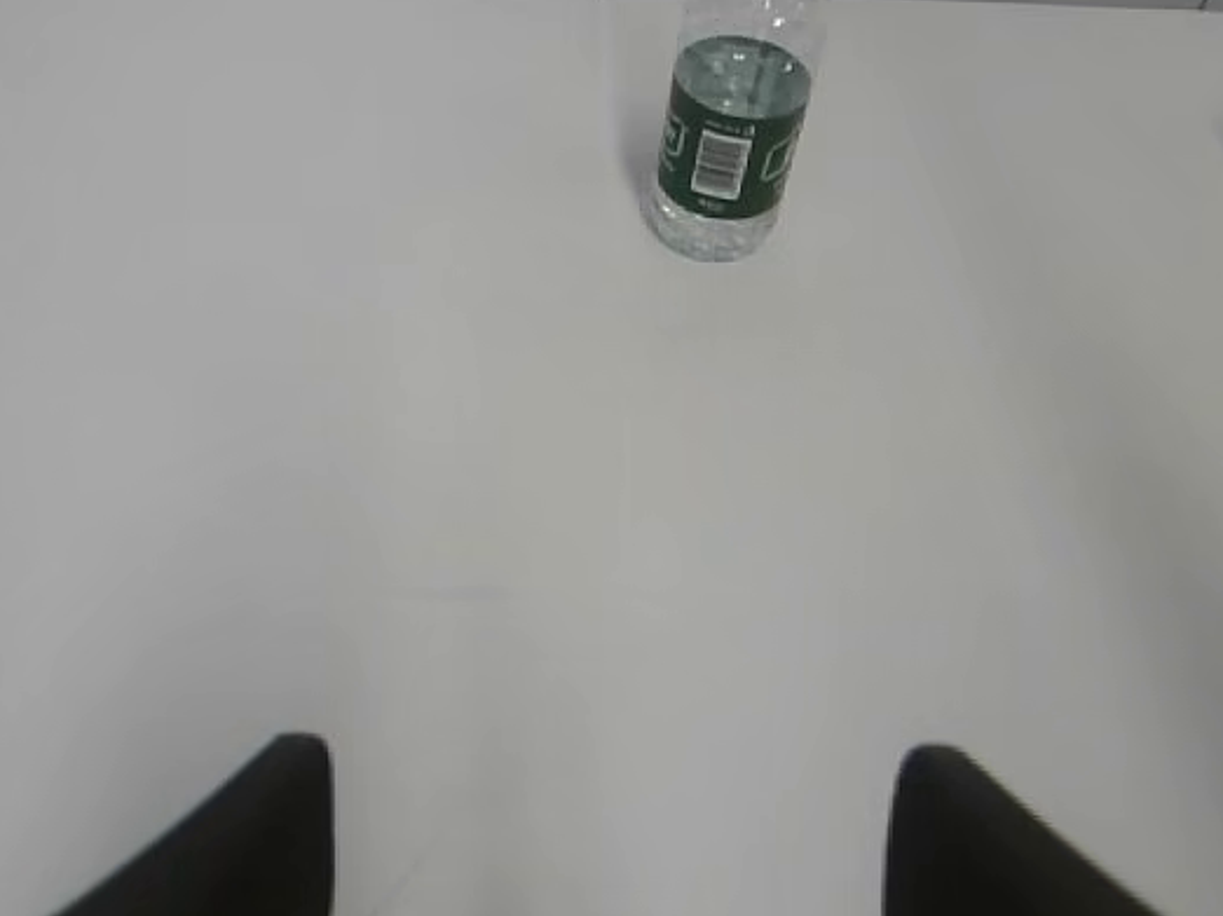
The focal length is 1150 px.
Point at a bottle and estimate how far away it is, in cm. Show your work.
Position in the image: (755, 24)
Edges: (671, 92), (799, 122)
Apparent span = sqrt((799 - 671)^2 + (122 - 92)^2) = 131 px
Physical span ≈ 5.5 cm
Depth = focal length * physical span / apparent span = 1150 * 5.5 / 131 = 48.3 cm
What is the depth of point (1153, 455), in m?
0.474
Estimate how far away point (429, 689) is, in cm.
38.3
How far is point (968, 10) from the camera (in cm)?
71.2
